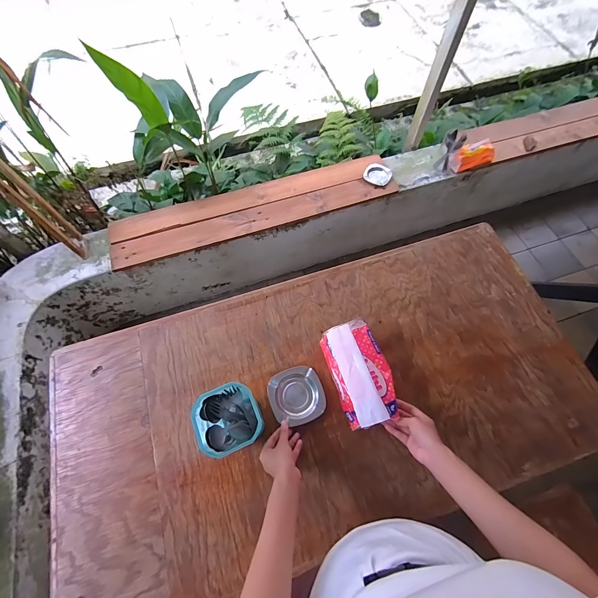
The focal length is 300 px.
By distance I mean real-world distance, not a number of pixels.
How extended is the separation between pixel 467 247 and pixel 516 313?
200 mm

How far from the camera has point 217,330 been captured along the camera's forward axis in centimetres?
72.0

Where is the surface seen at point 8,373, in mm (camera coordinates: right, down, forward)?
(-1008, 259, 1060)

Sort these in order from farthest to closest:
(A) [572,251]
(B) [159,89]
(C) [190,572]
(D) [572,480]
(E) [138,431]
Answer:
(A) [572,251]
(D) [572,480]
(B) [159,89]
(E) [138,431]
(C) [190,572]

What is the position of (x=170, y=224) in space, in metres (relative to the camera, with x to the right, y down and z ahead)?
(-0.539, -0.311, 1.278)

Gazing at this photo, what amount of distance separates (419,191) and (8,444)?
184.0 cm

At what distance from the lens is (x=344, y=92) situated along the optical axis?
2342 millimetres

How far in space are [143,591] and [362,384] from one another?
0.523 metres

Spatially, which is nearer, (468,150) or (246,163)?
(468,150)

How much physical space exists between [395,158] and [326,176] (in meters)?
0.374

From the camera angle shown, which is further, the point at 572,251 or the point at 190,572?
the point at 572,251

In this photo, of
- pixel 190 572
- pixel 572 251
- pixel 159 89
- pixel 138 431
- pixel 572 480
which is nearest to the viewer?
pixel 190 572

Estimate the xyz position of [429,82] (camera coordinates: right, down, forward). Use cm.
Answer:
(52.9, -87.7, 123.2)

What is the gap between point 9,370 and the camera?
1.065 m

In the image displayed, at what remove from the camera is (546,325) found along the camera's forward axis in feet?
2.347

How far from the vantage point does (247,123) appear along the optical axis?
63.45 inches

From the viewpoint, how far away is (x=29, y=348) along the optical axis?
3.708 feet

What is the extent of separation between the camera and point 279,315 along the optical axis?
2.383 ft

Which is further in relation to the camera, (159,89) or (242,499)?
(159,89)

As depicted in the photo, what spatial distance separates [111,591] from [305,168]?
1.576 metres

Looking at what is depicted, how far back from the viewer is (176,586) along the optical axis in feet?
1.749

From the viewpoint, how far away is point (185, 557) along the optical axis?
1.801 ft

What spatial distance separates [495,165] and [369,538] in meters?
1.831
